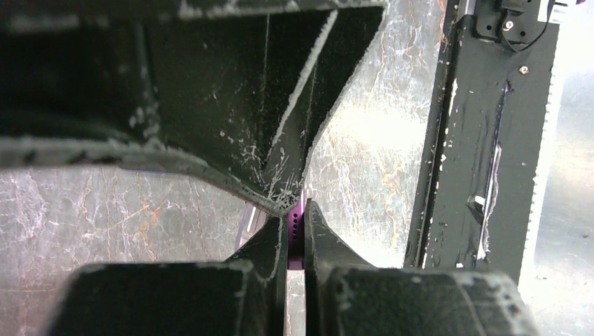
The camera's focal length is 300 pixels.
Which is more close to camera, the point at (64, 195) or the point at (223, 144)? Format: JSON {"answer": "point at (223, 144)"}
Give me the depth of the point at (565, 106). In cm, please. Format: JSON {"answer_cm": 35}
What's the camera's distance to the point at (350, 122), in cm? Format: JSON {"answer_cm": 36}
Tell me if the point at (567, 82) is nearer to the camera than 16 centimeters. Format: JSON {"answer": false}
